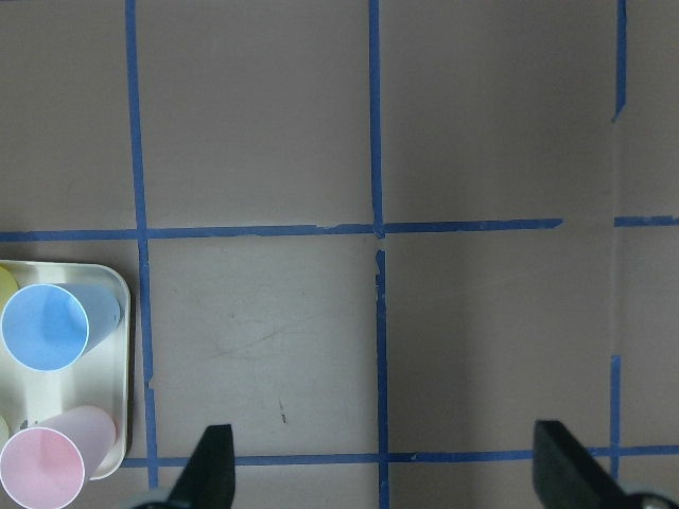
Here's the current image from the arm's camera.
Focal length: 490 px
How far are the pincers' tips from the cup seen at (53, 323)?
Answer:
428 mm
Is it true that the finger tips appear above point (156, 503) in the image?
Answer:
yes
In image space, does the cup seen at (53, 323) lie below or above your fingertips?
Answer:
above
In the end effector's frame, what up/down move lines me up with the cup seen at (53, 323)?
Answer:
down: 43 mm
